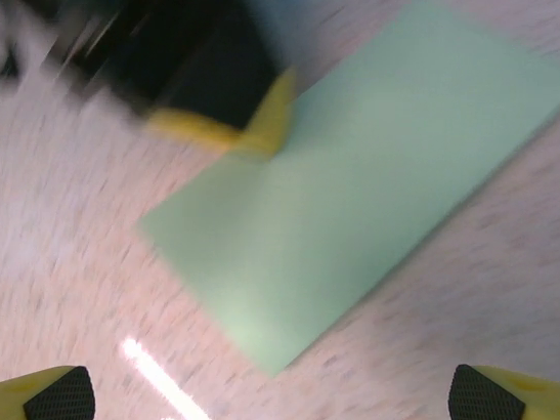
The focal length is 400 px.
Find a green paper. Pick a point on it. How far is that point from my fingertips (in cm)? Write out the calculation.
Where the fingertips would meet: at (271, 386), depth ~ 9.3 cm
Green paper: at (278, 244), depth ~ 20.6 cm
Ahead = object depth - fingertip depth = 20.6 - 9.3 = 11.3 cm
Right of the fingertips ~ 0.5 cm
Down from the fingertips ~ -3.1 cm
Straight-line distance = sqrt(ahead**2 + right**2 + down**2) = sqrt(11.3**2 + 0.5**2 + (-3.1)**2) = 11.7 cm
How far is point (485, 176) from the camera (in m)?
0.183
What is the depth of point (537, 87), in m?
0.184
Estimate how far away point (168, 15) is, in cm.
14.0
